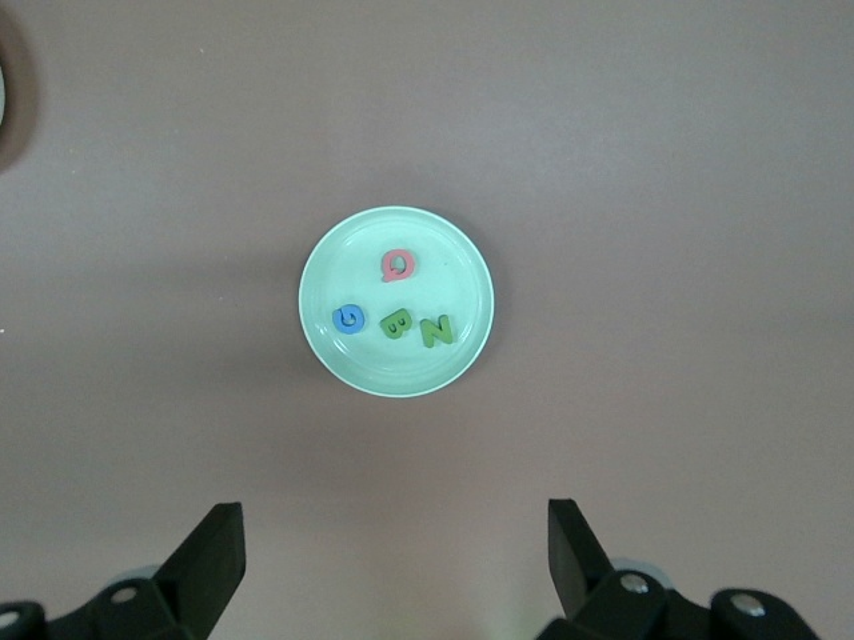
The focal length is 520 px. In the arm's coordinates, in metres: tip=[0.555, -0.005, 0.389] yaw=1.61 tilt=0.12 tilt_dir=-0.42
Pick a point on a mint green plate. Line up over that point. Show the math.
Mint green plate: pixel (449, 283)
Where the gripper would land: (435, 296)
Offset right in the image ~ 0.014 m
Offset up in the image ~ 0.013 m
Image right, in the arm's axes = (cos(yaw), sin(yaw)) = (cos(1.61), sin(1.61)) = (-0.039, 0.999)
Image up, in the arm's axes = (-sin(yaw), cos(yaw)) = (-0.999, -0.039)
Move = offset right * image right + offset up * image up = 0.014 * (-0.039, 0.999) + 0.013 * (-0.999, -0.039) = (-0.014, 0.013) m
Goal = tip + move = (0.555, -0.005) + (-0.014, 0.013) = (0.541, 0.008) m
Length of the move = sqrt((-0.014)**2 + 0.013**2) = 0.019 m
Already lined up (within 0.02 m)? 0.019 < 0.02, so yes
